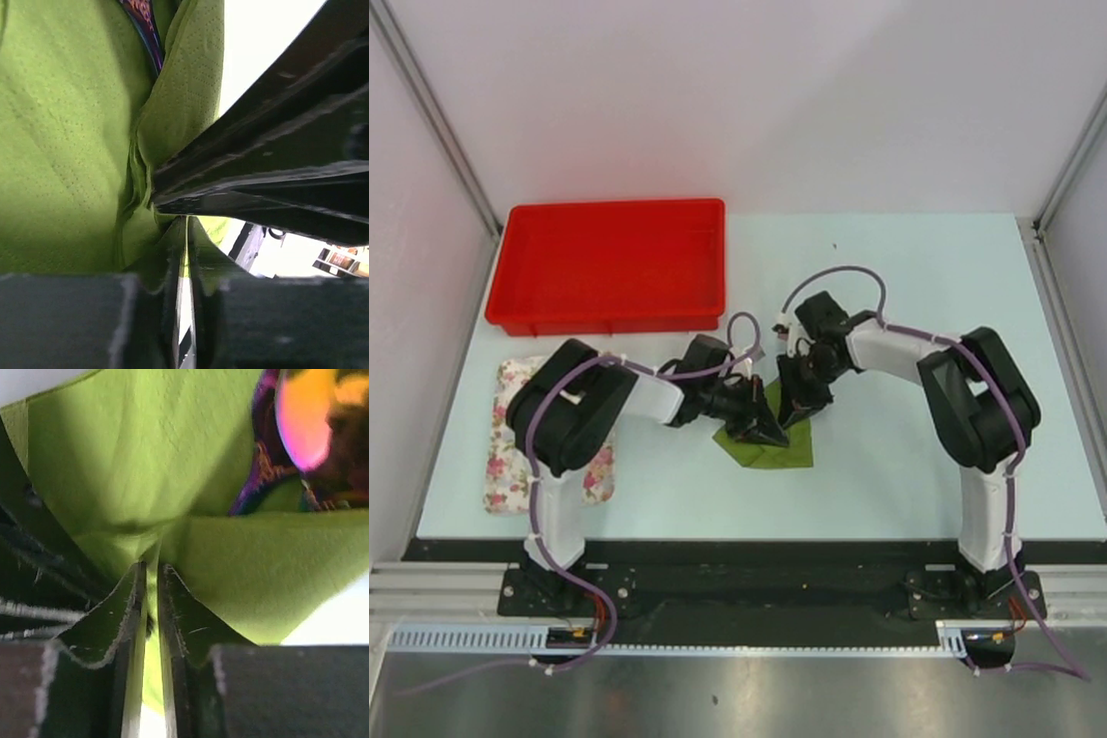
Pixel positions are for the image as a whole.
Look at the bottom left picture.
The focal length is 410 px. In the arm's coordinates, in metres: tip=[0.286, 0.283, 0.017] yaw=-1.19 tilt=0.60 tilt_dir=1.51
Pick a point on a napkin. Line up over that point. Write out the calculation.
Napkin: at (160, 461)
Going straight down, the gripper lands at: (151, 569)
Gap right in the picture ≈ 0.005 m
Gap up in the picture ≈ 0.047 m
Picture right, in the arm's axes = (cos(yaw), sin(yaw)) = (cos(-1.19), sin(-1.19)) = (0.372, -0.928)
Picture up, in the arm's axes = (-sin(yaw), cos(yaw)) = (0.928, 0.372)
Move = gap right · picture right + gap up · picture up = 0.005 · (0.372, -0.928) + 0.047 · (0.928, 0.372) = (0.045, 0.013) m
New position = tip + move = (0.286, 0.283) + (0.045, 0.013) = (0.331, 0.296) m
Distance to move = √(0.045² + 0.013²) = 0.047 m
Lined up to begin with (within 0.02 m)? 0.047 ≥ 0.02, so no
